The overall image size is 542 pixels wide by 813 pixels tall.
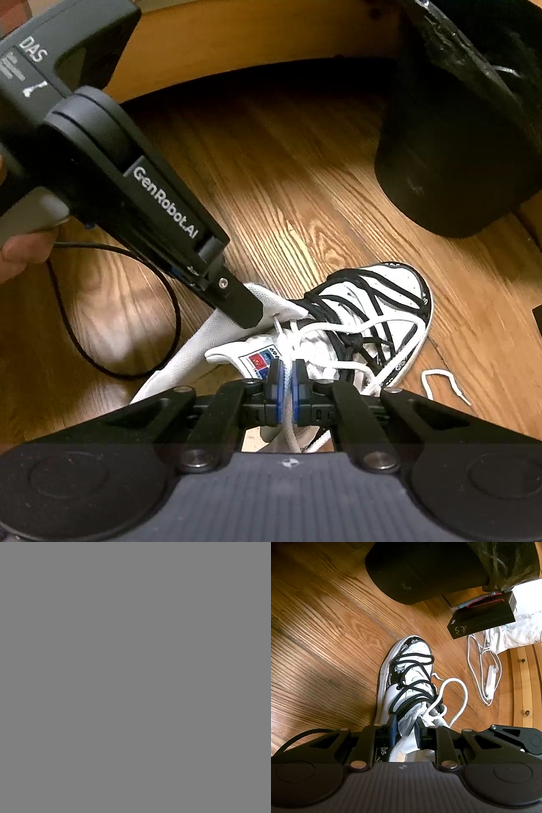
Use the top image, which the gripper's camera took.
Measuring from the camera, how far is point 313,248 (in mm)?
321

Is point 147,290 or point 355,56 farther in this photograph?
point 355,56

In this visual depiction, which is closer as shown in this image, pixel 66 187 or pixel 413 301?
pixel 66 187

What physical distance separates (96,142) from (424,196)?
32.4cm

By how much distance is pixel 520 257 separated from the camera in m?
0.352

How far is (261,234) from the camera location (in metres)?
0.324

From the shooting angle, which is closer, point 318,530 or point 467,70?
point 318,530

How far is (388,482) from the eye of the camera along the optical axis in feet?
0.147

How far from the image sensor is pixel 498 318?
0.301 meters

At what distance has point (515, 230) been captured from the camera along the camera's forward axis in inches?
14.78

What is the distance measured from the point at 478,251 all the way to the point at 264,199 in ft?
0.933

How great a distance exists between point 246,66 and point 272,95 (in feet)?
0.460

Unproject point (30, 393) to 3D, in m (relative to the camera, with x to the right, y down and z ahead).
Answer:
(-0.246, 0.115, 0.225)

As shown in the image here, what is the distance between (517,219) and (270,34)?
1.508ft

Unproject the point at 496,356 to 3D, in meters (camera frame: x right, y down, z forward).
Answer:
(0.258, 0.093, 0.278)

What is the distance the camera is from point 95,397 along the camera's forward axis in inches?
9.19

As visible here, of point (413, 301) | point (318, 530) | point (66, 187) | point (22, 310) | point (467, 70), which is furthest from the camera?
point (22, 310)

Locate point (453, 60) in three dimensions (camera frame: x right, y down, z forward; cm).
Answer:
(12.8, -15.7, 15.8)

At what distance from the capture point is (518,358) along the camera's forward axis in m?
0.277

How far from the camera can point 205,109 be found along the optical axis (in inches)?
16.95

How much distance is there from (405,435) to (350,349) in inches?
5.01

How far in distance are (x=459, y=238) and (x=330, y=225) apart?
177mm

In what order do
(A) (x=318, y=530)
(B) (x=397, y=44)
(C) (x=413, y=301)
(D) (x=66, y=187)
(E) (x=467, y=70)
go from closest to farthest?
(A) (x=318, y=530) → (D) (x=66, y=187) → (E) (x=467, y=70) → (C) (x=413, y=301) → (B) (x=397, y=44)
